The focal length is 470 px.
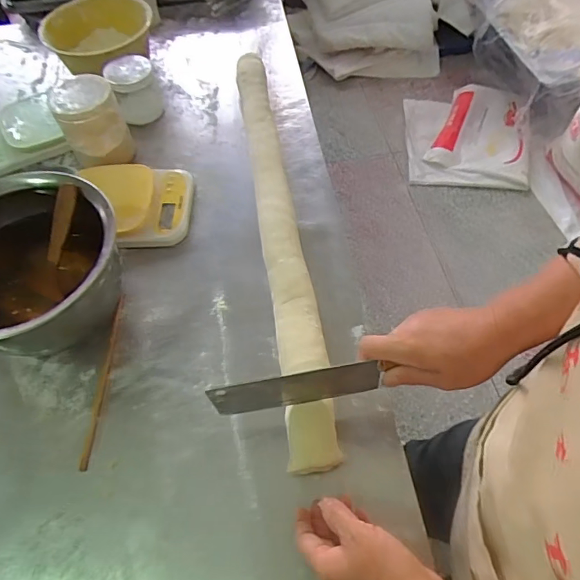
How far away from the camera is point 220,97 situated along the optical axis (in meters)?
0.891

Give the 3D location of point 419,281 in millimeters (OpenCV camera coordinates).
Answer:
(434, -27, 1562)

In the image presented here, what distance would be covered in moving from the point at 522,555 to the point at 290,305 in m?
0.367

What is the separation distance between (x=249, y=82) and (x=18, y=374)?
0.608 meters

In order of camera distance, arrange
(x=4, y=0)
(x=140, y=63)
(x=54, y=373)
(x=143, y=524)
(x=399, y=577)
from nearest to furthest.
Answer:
(x=399, y=577)
(x=143, y=524)
(x=54, y=373)
(x=140, y=63)
(x=4, y=0)

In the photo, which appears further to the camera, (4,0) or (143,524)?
(4,0)

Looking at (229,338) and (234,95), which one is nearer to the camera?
(229,338)

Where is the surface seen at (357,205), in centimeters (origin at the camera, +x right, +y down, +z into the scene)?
(25.1, -31.6, 173.4)

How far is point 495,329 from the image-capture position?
0.404 meters

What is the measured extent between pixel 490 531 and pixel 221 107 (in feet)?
2.615

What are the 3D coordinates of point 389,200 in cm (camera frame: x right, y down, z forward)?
(37.4, -33.5, 174.7)

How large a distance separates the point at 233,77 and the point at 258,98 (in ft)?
0.463

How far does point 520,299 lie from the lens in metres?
0.404

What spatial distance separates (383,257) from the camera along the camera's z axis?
5.344 feet

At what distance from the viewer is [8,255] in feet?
1.982

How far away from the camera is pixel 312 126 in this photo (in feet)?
2.695

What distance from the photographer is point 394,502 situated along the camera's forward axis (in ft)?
1.658

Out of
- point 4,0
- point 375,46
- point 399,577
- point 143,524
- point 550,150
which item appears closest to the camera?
point 399,577

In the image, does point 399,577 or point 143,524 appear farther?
point 143,524

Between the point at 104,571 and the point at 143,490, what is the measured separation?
8.2 centimetres

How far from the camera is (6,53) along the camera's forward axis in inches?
40.28

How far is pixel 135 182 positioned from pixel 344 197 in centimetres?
113.4

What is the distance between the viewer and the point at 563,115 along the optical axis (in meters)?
1.702
